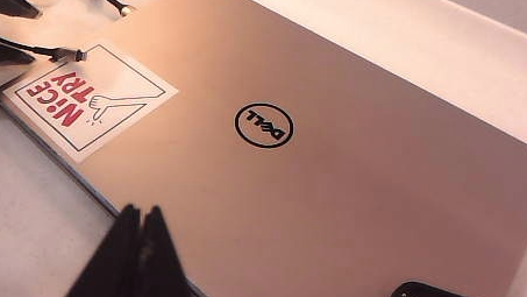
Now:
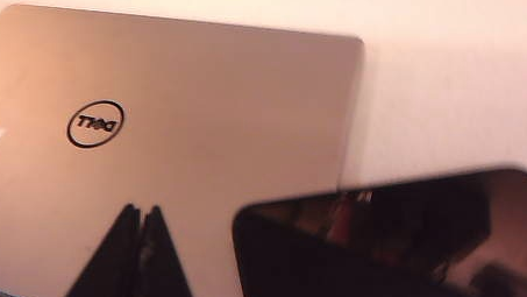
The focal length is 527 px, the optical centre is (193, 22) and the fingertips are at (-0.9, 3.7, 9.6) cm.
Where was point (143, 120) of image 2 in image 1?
[309, 143]
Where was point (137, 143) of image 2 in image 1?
[300, 163]
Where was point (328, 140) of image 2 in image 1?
[505, 254]
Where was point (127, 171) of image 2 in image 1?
[285, 185]
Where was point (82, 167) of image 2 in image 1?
[241, 159]
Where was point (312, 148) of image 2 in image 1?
[485, 254]
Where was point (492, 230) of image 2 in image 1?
out of view
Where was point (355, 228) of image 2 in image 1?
out of view
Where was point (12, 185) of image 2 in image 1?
[175, 145]
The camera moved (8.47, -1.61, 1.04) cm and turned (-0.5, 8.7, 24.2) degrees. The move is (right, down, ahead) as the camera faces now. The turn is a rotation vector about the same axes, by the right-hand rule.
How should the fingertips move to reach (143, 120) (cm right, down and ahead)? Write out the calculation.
Match in image 1: (309, 143)
Lens distortion: small
Corrected for the turn = (309, 143) rotated by (0.5, -8.7, -24.2) degrees = (266, 95)
Disparity in x = 266 - 143 = 123 px
Pixels from centre = 266 - 193 = 73 px
Depth = (focal length × move right - pixels from centre × move ahead) / disparity = (527 × 8.47 - 73 × 1.04) / 123 = (4463.69 - 75.92) / 123 = 4387.77 / 123 = 35.7 cm
Right of the camera = (x - centre x) × depth / focal length = (143 - 193) × 35.7 / 527 = -3.4 cm
Down from the camera = (y - centre y) × depth / focal length = (120 - 22) × 35.7 / 527 = 6.6 cm
From the fingertips = (right, down, depth) - fingertips = (-3.4, 6.6, 35.7) - (-0.9, 3.7, 9.6) = (-2.5, 2.9, 26.1) cm
Is that point where the fingertips would close? no
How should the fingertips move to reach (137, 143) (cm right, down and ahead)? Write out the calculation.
Match in image 1: (300, 163)
Lens distortion: small
Corrected for the turn = (300, 163) rotated by (0.5, -8.7, -24.2) degrees = (266, 116)
Disparity in x = 266 - 137 = 129 px
Pixels from centre = 266 - 193 = 73 px
Depth = (focal length × move right - pixels from centre × move ahead) / disparity = (527 × 8.47 - 73 × 1.04) / 129 = (4463.69 - 75.92) / 129 = 4387.77 / 129 = 34.0 cm
Right of the camera = (x - centre x) × depth / focal length = (137 - 193) × 34.0 / 527 = -3.6 cm
Down from the camera = (y - centre y) × depth / focal length = (143 - 22) × 34.0 / 527 = 7.8 cm
From the fingertips = (right, down, depth) - fingertips = (-3.6, 7.8, 34.0) - (-0.9, 3.7, 9.6) = (-2.7, 4.1, 24.4) cm
Is that point where the fingertips would close? no
